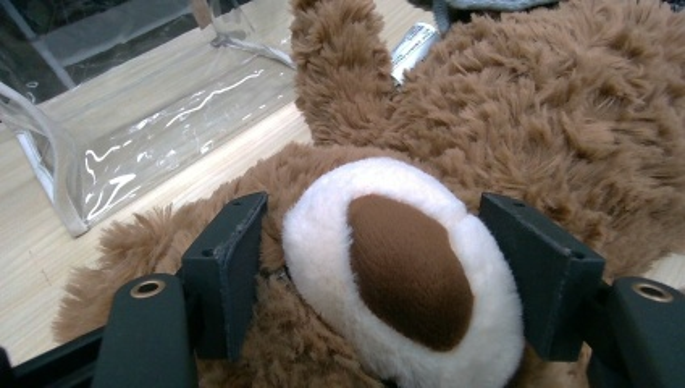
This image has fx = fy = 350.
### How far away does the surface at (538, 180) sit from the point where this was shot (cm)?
10.9 centimeters

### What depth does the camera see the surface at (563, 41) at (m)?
0.140 meters

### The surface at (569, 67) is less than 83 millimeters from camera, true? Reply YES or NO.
NO

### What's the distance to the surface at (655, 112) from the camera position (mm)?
132 millimeters

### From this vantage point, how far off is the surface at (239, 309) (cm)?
7.7 centimeters

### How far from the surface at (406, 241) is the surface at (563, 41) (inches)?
4.7 inches

